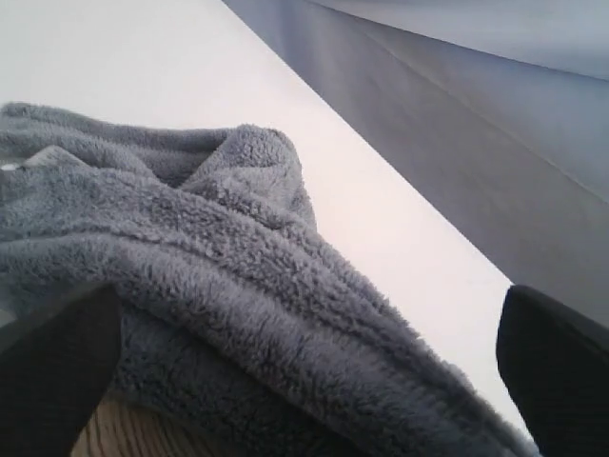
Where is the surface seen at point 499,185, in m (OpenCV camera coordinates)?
(0.311, -0.039, 0.751)

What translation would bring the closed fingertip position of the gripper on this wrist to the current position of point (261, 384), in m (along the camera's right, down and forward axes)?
(-0.014, 0.016, 0.013)

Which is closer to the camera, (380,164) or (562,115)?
(380,164)

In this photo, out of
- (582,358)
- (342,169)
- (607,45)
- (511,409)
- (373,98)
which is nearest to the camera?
(582,358)

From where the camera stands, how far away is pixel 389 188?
0.356 meters

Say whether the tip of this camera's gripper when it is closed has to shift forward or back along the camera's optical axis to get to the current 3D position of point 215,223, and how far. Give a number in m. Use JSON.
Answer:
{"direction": "forward", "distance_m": 0.047}

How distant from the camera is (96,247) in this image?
15.9 centimetres

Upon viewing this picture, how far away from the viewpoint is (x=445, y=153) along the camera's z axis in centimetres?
79.6

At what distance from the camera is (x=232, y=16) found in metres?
0.443

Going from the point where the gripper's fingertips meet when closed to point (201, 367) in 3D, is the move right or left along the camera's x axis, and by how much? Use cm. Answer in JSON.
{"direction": "left", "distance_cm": 3.1}

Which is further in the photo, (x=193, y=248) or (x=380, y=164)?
(x=380, y=164)

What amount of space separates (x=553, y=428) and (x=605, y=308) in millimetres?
729

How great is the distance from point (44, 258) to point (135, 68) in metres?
0.234

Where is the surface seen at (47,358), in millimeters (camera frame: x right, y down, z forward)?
(-49, 28, 91)

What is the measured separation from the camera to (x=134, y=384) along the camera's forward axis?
136mm

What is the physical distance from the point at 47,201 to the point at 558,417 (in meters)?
0.202

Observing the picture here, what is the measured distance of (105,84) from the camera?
1.111 ft

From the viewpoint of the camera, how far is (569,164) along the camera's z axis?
0.668m

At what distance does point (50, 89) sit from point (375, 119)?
0.639m

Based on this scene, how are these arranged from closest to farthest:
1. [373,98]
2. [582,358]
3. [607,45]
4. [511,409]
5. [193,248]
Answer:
1. [582,358]
2. [193,248]
3. [511,409]
4. [607,45]
5. [373,98]

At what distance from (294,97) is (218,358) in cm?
29.0

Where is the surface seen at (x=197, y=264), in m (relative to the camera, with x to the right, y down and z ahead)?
(-0.034, 0.018, 0.151)

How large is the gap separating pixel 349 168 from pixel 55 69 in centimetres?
22.2

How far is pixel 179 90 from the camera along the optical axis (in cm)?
35.7

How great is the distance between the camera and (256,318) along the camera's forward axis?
0.439 feet

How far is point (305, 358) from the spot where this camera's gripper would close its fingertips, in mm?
9

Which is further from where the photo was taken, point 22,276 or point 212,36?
point 212,36
